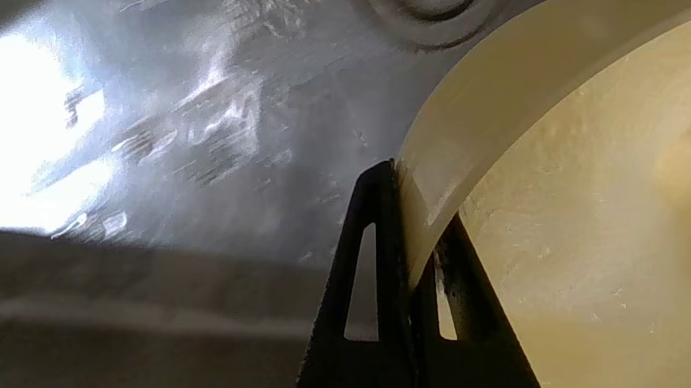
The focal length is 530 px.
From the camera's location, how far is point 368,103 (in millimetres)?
332

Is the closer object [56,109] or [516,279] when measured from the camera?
[516,279]

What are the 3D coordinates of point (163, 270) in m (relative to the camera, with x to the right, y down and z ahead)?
(-0.106, 0.045, 0.306)

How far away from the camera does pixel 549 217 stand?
6.26 inches

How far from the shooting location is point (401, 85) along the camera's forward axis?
339mm

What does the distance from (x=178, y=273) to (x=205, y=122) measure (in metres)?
0.090

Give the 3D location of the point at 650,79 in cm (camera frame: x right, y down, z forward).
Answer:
(7.9, -3.0, 13.7)

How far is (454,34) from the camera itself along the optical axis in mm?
344

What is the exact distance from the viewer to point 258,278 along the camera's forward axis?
1.093 feet

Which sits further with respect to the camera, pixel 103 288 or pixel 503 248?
pixel 103 288

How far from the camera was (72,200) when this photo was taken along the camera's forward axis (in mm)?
276

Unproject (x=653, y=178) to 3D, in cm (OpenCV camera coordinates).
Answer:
(8.9, -0.4, 15.3)

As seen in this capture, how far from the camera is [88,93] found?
0.869ft

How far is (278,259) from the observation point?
1.103 feet

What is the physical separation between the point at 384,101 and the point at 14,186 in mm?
211

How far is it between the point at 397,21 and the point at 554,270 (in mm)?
210

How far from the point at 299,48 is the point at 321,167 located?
7.4 centimetres

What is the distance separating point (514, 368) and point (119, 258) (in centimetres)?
26.4

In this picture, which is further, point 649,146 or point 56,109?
point 56,109

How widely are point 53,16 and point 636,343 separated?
27.1 cm

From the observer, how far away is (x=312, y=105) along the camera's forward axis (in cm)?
31.7
